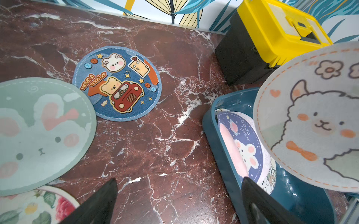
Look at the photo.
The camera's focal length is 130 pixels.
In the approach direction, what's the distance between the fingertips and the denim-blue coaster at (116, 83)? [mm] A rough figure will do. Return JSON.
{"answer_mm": 215}
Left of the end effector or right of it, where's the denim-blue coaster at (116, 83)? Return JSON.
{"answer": "left"}
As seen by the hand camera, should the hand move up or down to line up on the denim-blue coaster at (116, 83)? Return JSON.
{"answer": "up"}
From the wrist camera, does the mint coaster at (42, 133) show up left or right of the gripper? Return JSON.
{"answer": "left"}
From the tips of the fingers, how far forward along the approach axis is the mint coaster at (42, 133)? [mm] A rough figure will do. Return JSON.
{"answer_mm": 106}
